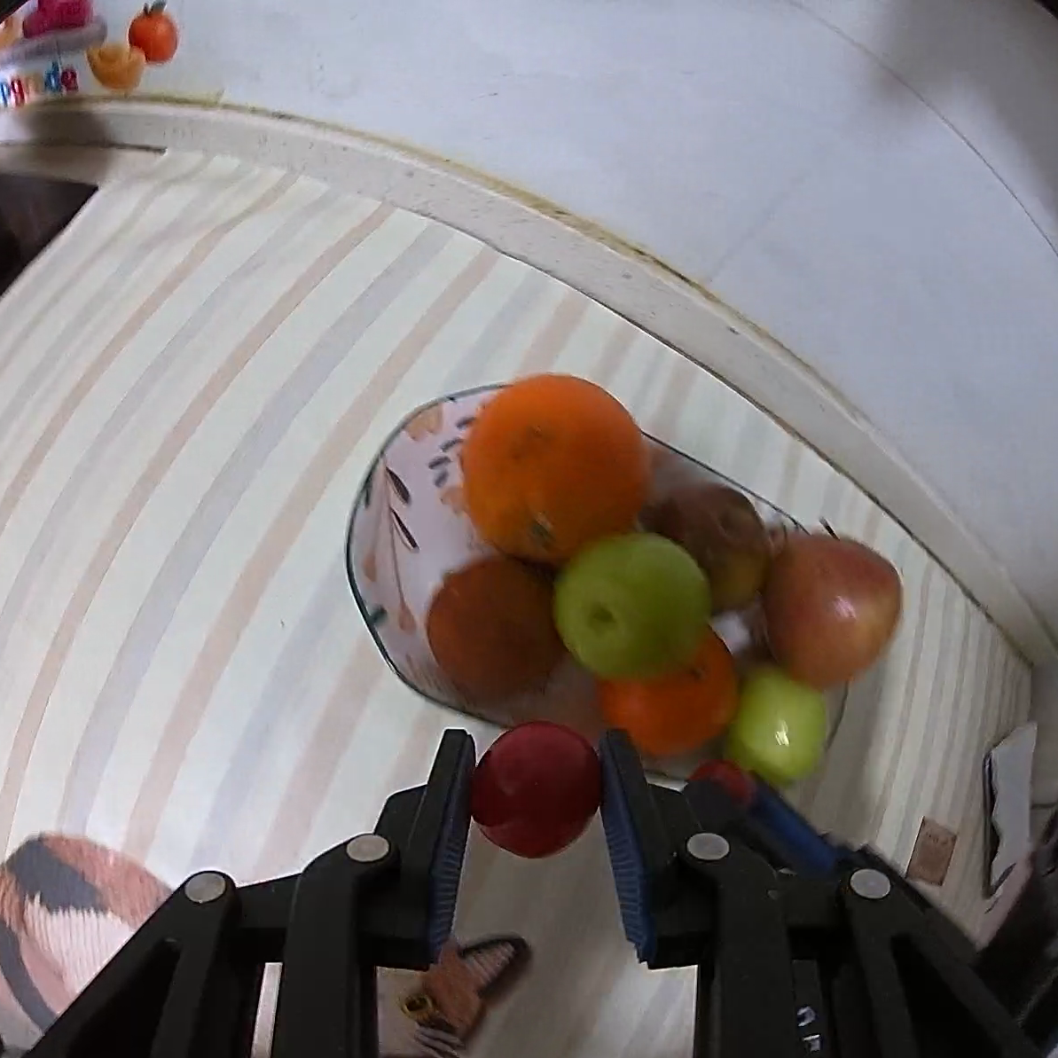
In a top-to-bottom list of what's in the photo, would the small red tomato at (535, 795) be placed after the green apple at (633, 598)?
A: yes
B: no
A

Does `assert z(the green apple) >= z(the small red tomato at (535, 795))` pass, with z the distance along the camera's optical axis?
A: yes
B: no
A

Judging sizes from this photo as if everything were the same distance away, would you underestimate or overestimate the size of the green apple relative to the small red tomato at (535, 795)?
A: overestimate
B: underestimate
B

